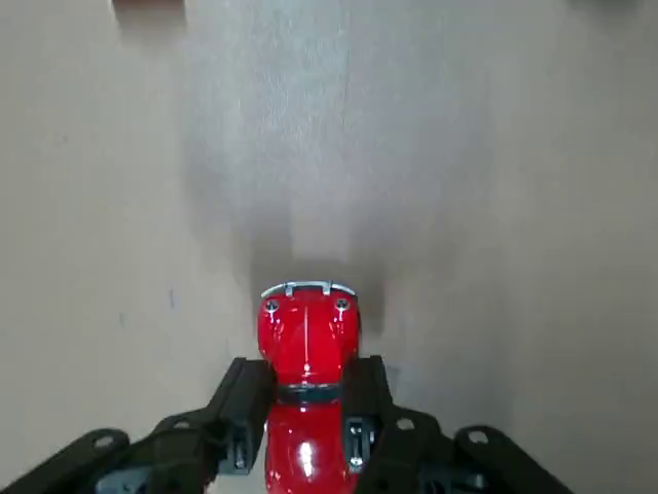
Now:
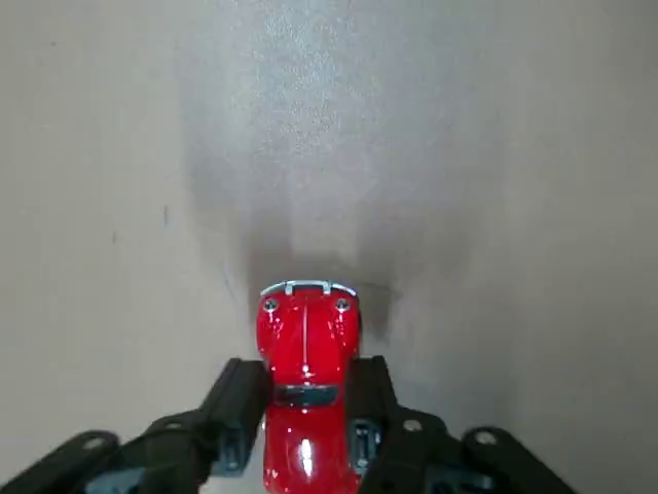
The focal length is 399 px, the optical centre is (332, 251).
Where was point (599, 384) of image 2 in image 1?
[590, 458]
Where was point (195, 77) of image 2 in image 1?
[197, 173]
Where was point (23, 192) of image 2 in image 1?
[29, 281]
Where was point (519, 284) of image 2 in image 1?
[510, 364]
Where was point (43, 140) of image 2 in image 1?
[50, 232]
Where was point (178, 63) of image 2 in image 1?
[181, 159]
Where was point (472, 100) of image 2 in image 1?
[462, 193]
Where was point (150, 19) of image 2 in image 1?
[154, 119]
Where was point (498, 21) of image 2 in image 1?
[484, 120]
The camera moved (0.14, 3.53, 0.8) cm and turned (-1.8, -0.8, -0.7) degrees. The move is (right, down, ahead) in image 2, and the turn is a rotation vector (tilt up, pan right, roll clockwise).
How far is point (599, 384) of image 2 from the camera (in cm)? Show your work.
Match in image 1: (590, 458)
Lens distortion: small
Without the rotation = (590, 458) rotated by (1.8, 0.8, 0.7) degrees = (591, 447)
Shift in y = 447 − 384 = 63 px
Pixels from centre = 447 − 251 = 196 px
Depth = (focal length × move down − pixels from centre × move ahead) ÷ shift = (399 × 3.53 − 196 × 0.8) ÷ 63 = (1408.47 − 156.8) ÷ 63 = 1251.67 ÷ 63 = 19.9 cm
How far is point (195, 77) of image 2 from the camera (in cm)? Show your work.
Match in image 1: (197, 173)
Lens distortion: small
Without the rotation = (197, 173) rotated by (1.8, 0.8, 0.7) degrees = (203, 159)
Shift in y = 159 − 77 = 82 px
Pixels from centre = 159 − 251 = -92 px
Depth = (focal length × move down − pixels from centre × move ahead) ÷ shift = (399 × 3.53 − (-92) × 0.8) ÷ 82 = (1408.47 − (-73.6)) ÷ 82 = 1482.07 ÷ 82 = 18.1 cm
